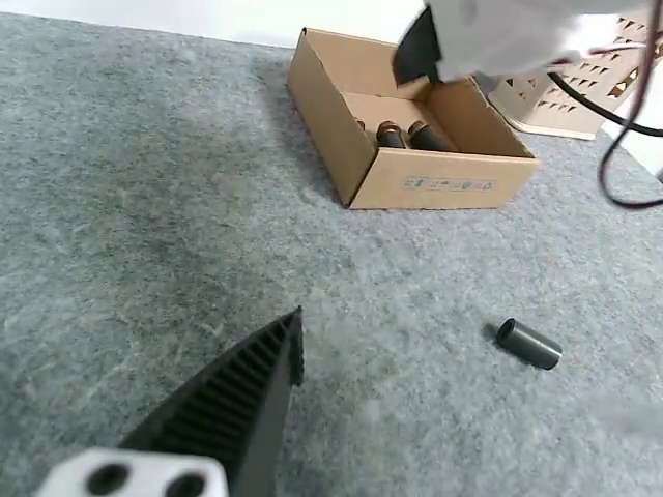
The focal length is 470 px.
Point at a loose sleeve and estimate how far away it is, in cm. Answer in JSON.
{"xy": [528, 345], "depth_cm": 27.9}
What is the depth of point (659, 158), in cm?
92.6
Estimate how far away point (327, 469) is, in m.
0.20
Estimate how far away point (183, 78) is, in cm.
35.3
